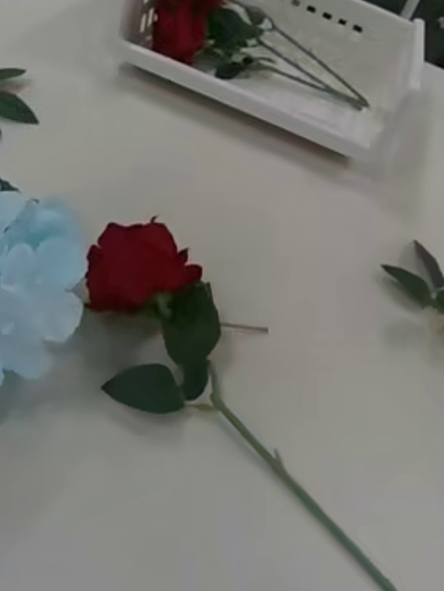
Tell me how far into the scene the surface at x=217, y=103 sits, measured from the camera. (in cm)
Approx. 73.9cm
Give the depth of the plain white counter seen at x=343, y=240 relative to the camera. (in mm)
Approx. 630mm
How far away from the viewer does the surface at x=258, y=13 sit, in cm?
Approx. 77.8cm
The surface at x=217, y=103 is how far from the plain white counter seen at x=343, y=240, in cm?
Approx. 24.7cm
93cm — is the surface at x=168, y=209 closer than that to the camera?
Yes
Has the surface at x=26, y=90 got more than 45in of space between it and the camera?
No
